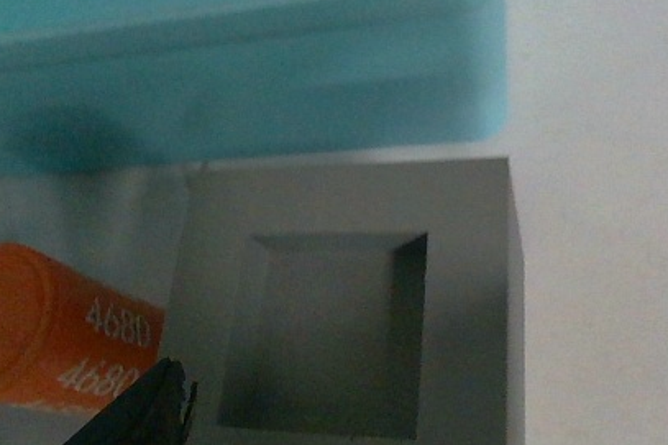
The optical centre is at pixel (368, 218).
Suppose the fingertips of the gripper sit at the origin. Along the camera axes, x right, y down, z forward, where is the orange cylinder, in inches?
-4.2, 0.4, 3.4
